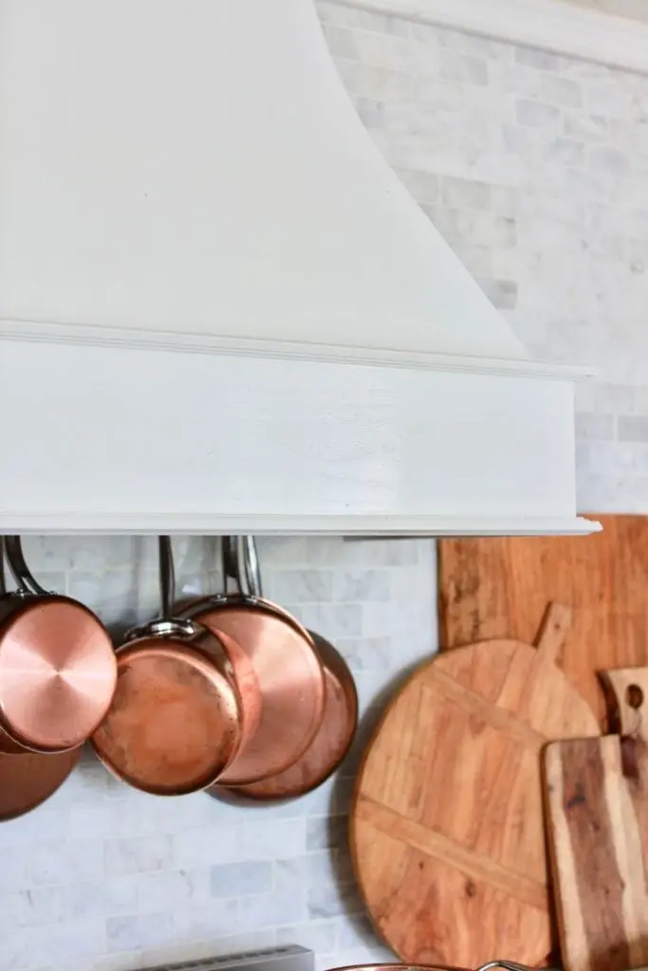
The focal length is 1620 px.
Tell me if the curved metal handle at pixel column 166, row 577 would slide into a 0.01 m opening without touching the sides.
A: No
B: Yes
A: No
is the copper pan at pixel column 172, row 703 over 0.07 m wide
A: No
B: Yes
B: Yes
